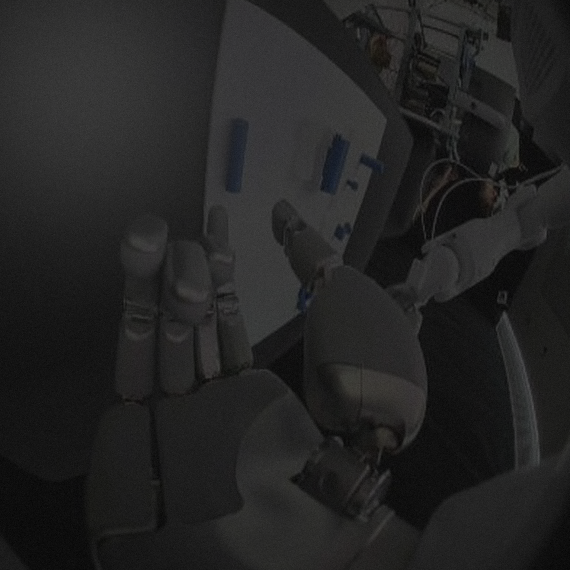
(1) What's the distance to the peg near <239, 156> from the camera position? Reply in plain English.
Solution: Depth: 136 millimetres.
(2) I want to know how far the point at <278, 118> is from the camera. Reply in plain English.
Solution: That's 161 millimetres.
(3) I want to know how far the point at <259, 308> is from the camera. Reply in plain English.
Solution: Approximately 320 millimetres.
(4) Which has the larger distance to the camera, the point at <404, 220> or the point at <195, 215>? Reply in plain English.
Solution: The farther one is the point at <404, 220>.
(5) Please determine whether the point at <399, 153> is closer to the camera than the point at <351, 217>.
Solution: No
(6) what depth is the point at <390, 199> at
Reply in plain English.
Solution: Around 661 millimetres.
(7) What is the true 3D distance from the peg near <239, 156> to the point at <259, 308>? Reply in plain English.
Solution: approx 215 millimetres
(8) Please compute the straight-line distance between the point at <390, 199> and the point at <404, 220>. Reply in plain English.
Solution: About 915 millimetres, straight-line.
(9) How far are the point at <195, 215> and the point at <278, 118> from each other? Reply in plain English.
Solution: About 111 millimetres, straight-line.
